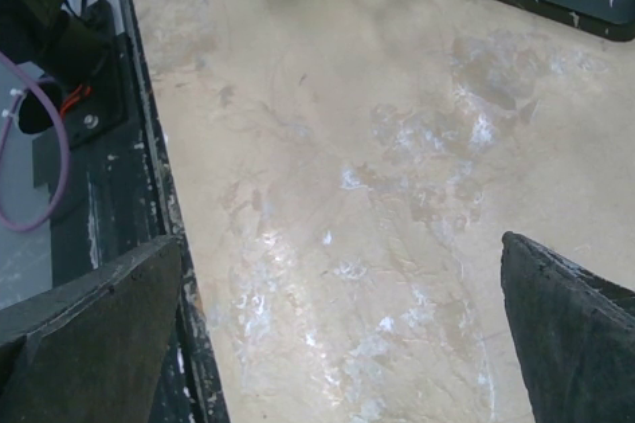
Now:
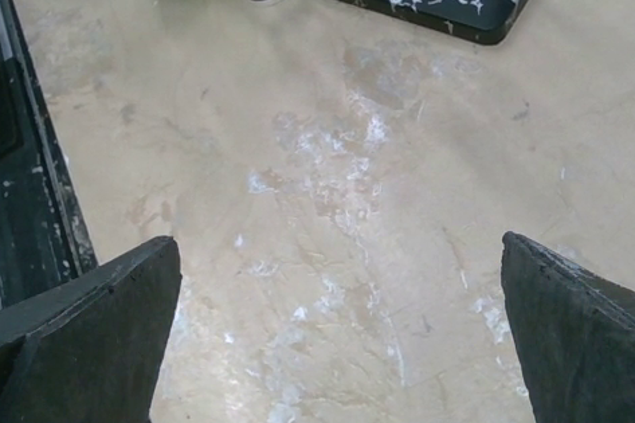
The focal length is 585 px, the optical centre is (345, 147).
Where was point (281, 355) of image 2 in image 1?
[363, 365]
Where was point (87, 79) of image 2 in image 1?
[190, 58]
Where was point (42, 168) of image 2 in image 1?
[143, 145]
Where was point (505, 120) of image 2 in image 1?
[634, 129]
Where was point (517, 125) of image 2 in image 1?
out of view
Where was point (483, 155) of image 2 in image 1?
[605, 168]
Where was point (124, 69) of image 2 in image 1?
[226, 49]
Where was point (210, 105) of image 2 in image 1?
[307, 91]
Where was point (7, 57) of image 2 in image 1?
[119, 31]
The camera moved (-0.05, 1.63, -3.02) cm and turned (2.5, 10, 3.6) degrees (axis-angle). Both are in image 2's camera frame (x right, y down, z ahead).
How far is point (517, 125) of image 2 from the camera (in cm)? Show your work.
In image 1: out of view, so can't triangulate
Depth ≈ 42.2 cm
